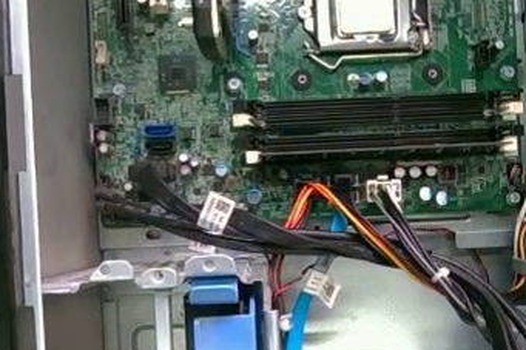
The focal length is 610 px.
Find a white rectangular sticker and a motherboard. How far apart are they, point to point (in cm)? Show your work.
White rectangular sticker: at (216, 213), depth ~ 28.0 cm
Motherboard: at (306, 22), depth ~ 34.8 cm
Difference in the image plane ~ 12.0 cm
Depth difference = 34.8 - 28.0 = 6.8 cm
Total distance = sqrt(difference in the image plane**2 + depth difference**2) = sqrt(12.0**2 + 6.8**2) = 13.8 cm
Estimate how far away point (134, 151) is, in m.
0.346
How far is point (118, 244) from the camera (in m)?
0.360
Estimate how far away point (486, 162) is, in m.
0.352
